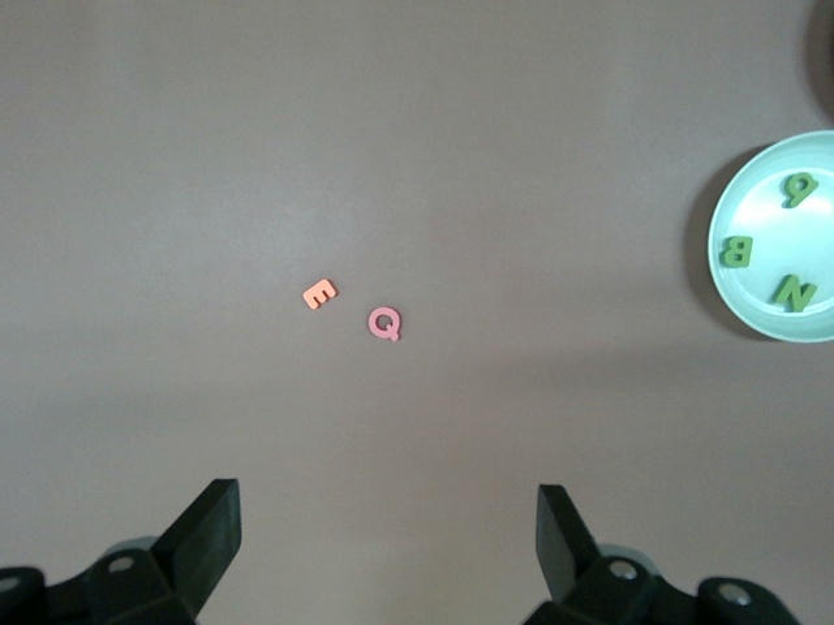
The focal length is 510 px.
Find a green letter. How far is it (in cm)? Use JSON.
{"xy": [795, 292], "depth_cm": 49.2}
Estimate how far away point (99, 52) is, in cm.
52.2
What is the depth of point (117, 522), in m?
0.59
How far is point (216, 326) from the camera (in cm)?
55.3
